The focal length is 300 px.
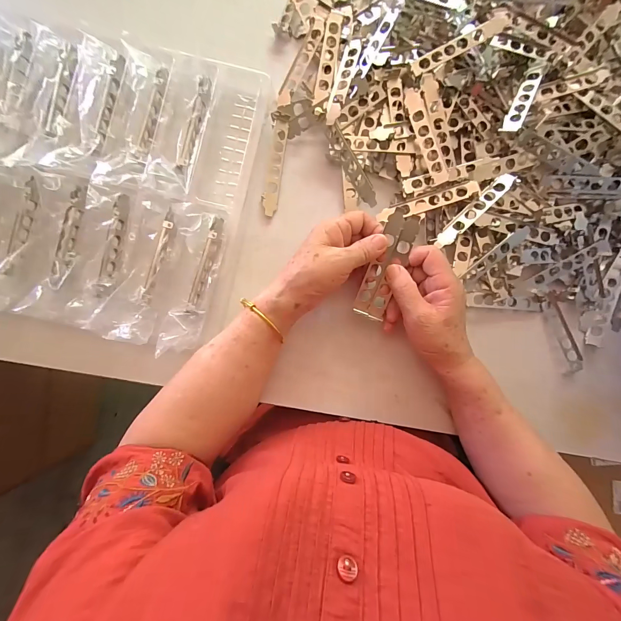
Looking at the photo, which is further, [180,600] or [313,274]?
[313,274]

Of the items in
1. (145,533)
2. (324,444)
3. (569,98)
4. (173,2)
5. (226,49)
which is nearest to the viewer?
(145,533)

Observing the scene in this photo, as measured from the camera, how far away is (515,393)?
0.40 m

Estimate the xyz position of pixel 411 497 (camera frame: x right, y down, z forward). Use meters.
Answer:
(0.074, 0.137, 0.223)

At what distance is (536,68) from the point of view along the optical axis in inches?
14.46

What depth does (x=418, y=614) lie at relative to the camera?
0.556 ft

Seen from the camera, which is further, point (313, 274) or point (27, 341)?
point (27, 341)

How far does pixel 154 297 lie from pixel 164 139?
0.642 feet

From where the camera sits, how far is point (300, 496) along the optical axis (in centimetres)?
21.1

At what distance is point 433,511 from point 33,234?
0.49 metres

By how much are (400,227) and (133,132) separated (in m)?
0.32

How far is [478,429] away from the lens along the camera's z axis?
1.107ft

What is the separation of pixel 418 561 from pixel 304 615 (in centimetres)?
7.5

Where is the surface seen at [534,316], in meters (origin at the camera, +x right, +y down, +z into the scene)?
(0.288, 0.008, 0.391)

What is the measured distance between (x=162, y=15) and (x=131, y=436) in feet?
2.33

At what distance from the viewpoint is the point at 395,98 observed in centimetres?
36.8

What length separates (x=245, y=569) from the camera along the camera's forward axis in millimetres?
172

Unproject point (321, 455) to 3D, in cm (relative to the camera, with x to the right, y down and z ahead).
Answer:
(1.1, 14.4, 30.4)

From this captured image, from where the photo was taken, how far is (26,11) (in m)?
0.41

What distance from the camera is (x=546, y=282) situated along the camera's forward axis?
0.38 meters

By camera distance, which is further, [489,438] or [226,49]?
[226,49]

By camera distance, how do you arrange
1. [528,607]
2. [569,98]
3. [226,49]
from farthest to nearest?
[226,49] → [569,98] → [528,607]

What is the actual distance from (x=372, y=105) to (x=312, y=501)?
424 millimetres
